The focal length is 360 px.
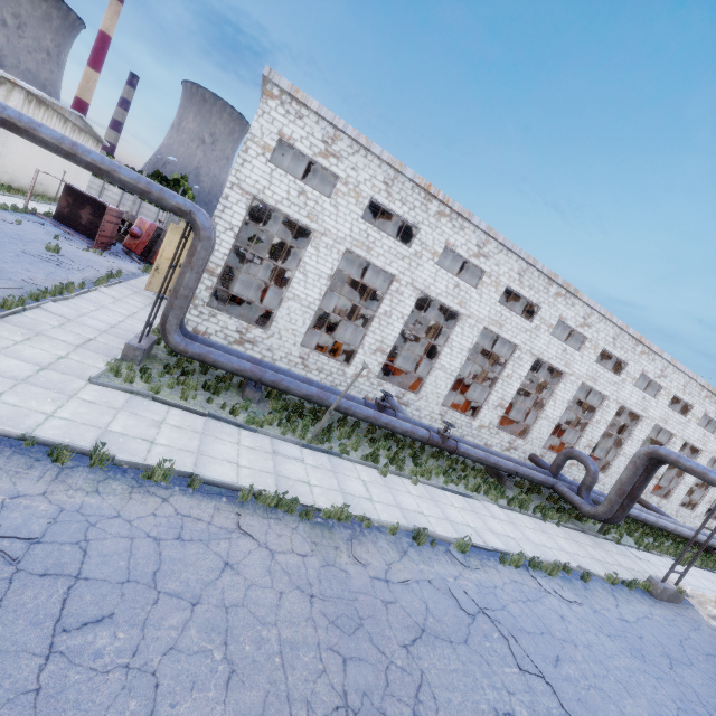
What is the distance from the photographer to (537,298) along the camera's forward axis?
20.6 m

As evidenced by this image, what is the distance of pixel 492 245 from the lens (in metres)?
18.8

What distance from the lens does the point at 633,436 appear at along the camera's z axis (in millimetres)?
26641

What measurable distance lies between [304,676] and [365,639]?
136cm

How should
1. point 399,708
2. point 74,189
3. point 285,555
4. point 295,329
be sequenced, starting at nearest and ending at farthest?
point 399,708 → point 285,555 → point 295,329 → point 74,189

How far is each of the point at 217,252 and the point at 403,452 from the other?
1178cm

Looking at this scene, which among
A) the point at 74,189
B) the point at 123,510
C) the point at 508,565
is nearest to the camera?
the point at 123,510

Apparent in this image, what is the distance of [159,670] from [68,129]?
4778cm

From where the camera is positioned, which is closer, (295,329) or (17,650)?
(17,650)

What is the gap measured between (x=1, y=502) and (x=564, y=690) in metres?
10.4

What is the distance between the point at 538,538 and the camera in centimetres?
1388

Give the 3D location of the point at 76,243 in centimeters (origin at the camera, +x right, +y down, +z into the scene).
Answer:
(-1852, -755, 2356)

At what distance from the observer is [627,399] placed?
25.2 m

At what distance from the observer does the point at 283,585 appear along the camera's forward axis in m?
6.27

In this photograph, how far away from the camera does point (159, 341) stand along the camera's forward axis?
544 inches

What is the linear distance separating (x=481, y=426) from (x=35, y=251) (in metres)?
25.9

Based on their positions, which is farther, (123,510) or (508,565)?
(508,565)

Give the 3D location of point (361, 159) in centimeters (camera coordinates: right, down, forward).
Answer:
(17, -876, 1579)

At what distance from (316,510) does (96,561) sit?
4.26 meters

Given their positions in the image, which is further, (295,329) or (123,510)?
(295,329)

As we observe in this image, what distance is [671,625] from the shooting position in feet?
40.1

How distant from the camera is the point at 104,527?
5684mm

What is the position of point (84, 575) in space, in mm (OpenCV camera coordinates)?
(-3731, 2968, 4883)
